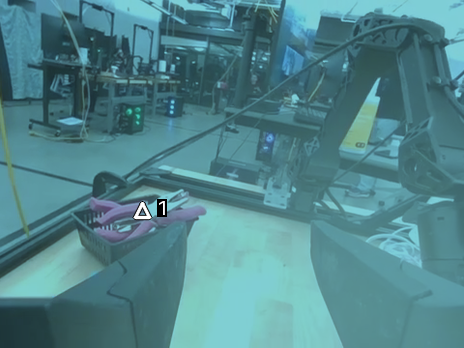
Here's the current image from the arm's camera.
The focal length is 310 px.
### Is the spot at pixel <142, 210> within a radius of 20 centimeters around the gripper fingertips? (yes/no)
No

